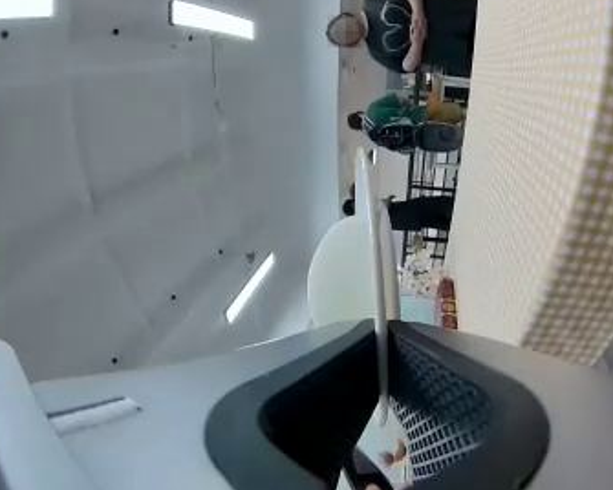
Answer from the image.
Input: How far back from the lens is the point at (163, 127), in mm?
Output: 2897 mm.
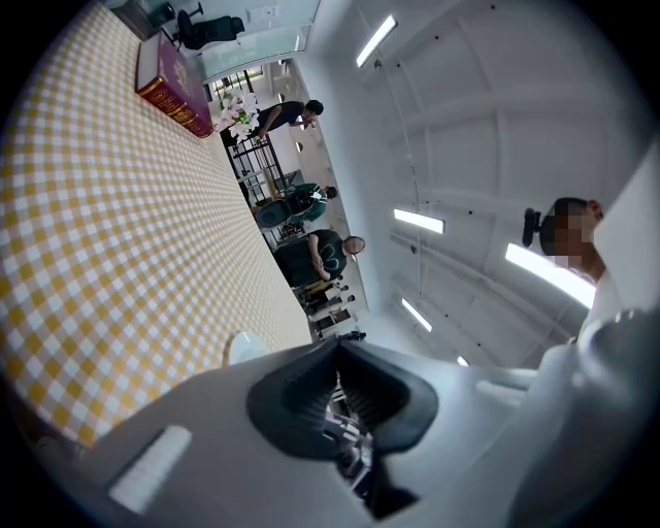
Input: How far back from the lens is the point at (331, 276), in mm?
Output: 1773 mm.
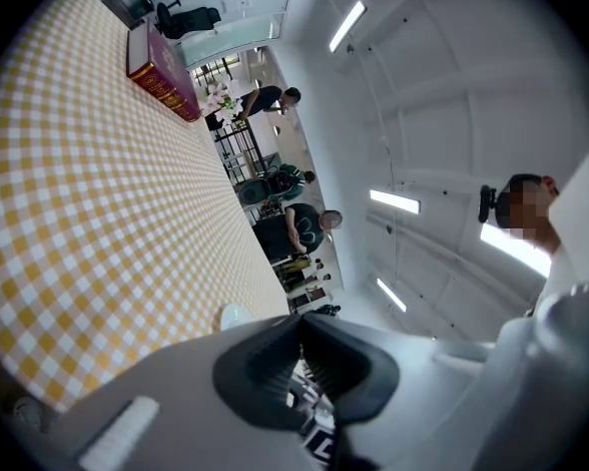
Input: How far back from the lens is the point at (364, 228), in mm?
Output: 4503 mm.
